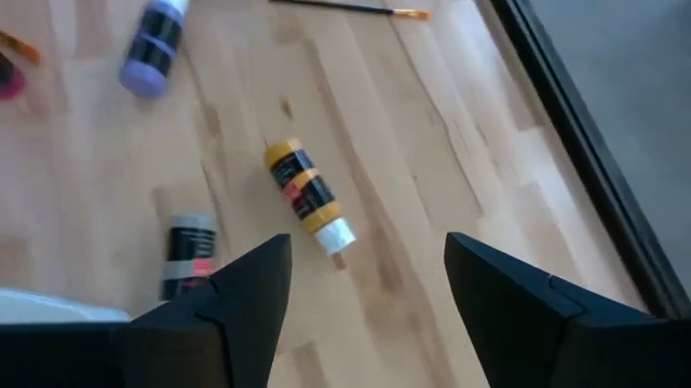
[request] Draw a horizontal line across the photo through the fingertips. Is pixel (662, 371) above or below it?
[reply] below
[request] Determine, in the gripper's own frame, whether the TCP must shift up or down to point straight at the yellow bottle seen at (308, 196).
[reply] down
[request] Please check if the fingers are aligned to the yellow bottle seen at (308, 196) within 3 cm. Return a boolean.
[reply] false
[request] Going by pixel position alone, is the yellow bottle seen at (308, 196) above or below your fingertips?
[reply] above
